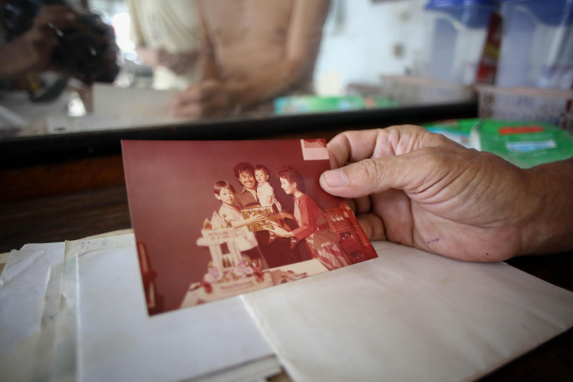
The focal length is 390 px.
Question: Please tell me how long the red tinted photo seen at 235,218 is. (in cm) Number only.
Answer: 12.0

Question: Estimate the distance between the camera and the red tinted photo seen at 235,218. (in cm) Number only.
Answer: 21.0

